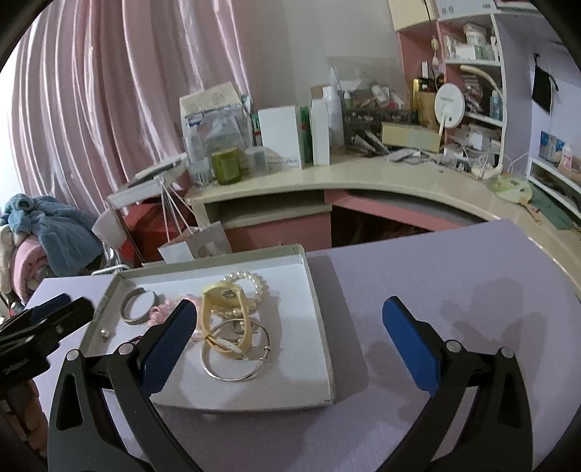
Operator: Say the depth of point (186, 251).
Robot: ~528 millimeters
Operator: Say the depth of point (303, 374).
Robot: ~167 millimeters
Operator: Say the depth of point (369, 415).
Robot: ~125 millimeters
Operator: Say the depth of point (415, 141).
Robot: ~635 millimeters
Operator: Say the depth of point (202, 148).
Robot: ~544 millimeters
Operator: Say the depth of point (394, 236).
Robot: ~809 millimeters
